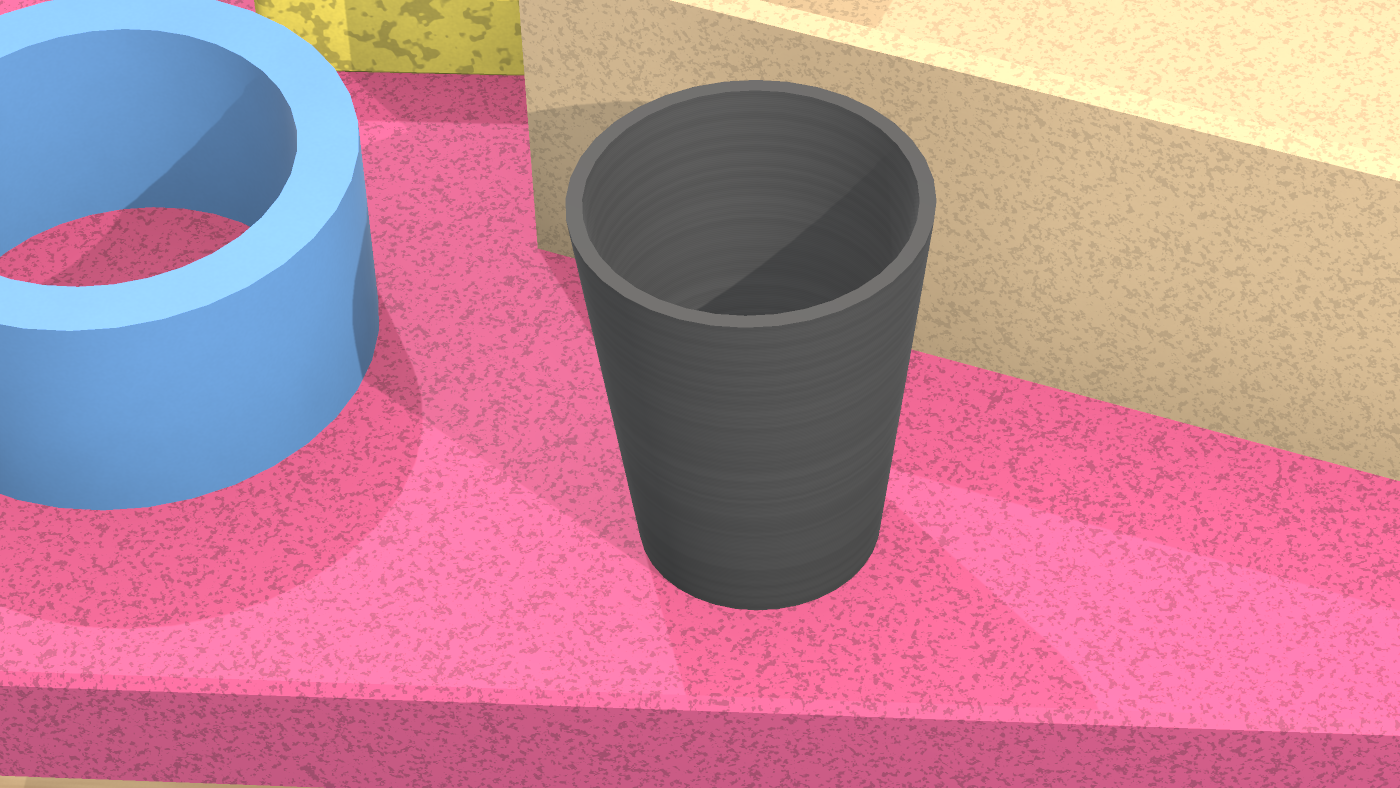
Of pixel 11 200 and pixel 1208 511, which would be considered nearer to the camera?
pixel 1208 511

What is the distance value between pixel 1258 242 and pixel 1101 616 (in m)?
0.076

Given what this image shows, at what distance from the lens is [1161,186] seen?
787 millimetres

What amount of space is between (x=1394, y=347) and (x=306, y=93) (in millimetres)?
218

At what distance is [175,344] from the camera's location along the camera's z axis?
791 mm

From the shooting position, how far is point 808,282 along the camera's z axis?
79.7 centimetres

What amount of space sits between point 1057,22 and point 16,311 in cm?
24.7

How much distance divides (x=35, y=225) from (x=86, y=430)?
0.280ft

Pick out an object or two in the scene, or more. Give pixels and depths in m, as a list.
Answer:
- cup [754, 397]: 0.744 m

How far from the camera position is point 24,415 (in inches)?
31.58

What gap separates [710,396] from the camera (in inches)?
29.34

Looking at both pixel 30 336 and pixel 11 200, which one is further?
pixel 11 200

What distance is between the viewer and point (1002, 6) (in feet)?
3.001

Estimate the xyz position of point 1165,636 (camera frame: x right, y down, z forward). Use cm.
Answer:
(8.7, 4.5, 78.6)

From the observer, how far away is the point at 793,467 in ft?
2.496

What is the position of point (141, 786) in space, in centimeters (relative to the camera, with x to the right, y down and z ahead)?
(-20.9, 14.7, 158.0)

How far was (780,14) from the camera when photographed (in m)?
0.802
